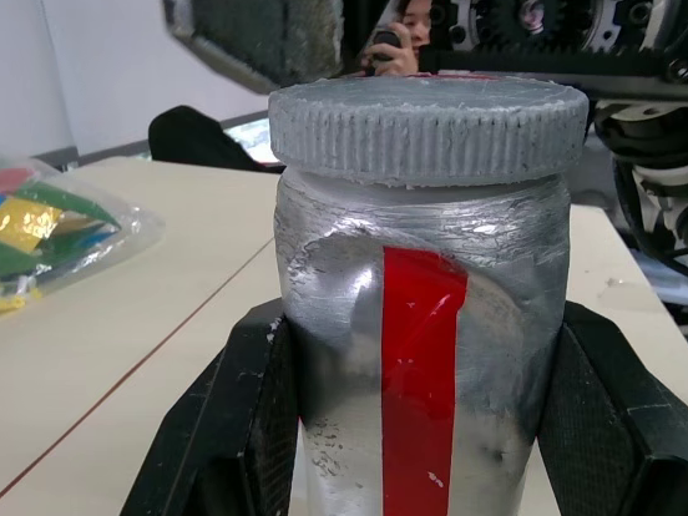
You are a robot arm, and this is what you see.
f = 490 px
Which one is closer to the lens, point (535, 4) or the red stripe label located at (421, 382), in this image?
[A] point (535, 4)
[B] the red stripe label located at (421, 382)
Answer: [B] the red stripe label located at (421, 382)
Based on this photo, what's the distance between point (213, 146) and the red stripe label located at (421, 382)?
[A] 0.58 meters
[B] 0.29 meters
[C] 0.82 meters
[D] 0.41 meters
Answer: [C] 0.82 meters
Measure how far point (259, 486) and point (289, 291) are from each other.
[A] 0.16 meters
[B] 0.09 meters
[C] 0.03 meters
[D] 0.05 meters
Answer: [C] 0.03 meters
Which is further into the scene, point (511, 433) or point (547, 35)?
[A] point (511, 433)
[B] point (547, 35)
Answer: [B] point (547, 35)
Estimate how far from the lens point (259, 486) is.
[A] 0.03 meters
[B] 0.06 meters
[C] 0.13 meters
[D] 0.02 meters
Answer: [B] 0.06 meters
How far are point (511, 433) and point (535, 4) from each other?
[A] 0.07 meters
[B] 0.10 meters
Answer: [B] 0.10 meters
